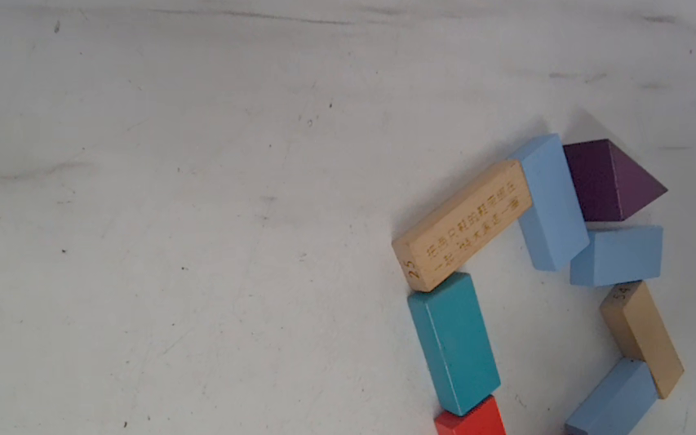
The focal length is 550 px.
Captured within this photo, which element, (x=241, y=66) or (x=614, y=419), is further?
(x=614, y=419)

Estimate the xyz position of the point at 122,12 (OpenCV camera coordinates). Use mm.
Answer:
(-81, -68, 196)

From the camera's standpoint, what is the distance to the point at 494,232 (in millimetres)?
278

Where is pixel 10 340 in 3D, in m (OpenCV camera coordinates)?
(-0.118, 0.040, 0.174)

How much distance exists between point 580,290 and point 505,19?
14.9 cm

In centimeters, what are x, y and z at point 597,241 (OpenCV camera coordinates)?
(13.3, 1.4, 32.0)

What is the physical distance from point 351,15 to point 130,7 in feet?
0.309

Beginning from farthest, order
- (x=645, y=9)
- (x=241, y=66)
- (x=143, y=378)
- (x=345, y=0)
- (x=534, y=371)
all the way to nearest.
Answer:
(x=645, y=9) → (x=534, y=371) → (x=345, y=0) → (x=241, y=66) → (x=143, y=378)

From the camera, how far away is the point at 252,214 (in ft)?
0.737

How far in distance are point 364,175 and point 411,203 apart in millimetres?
30

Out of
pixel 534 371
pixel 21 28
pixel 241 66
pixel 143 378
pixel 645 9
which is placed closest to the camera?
pixel 21 28

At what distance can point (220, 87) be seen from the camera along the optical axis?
21.7 centimetres

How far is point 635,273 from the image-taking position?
339mm

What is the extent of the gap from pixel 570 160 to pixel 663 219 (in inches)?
4.28

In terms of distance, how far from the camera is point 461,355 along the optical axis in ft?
0.884

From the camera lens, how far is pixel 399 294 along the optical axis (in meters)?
0.267

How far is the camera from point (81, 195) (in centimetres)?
18.8

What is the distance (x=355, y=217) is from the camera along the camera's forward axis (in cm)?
25.2

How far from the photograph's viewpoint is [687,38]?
0.385 metres

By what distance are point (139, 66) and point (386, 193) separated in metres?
0.119

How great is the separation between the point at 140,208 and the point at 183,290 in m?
0.034

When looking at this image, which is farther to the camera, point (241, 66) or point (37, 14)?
point (241, 66)
